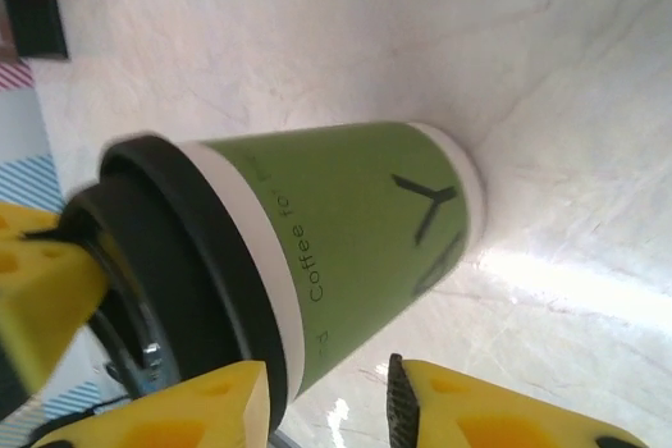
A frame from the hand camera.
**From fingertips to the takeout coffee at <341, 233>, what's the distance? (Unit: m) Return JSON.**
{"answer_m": 0.043}

